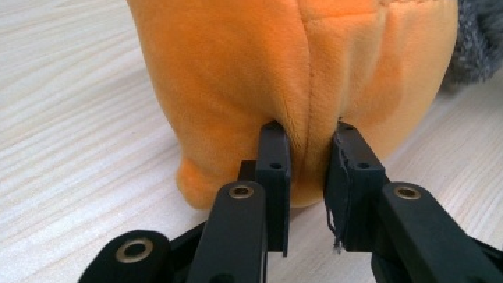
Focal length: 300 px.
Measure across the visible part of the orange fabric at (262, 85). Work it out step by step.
Actual span ≈ 10.8 cm
Opposite edges: (153, 85), (438, 85)
Apparent span = 438 - 153 = 285 px
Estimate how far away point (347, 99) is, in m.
0.093
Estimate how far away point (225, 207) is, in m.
0.065
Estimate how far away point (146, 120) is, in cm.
16.8
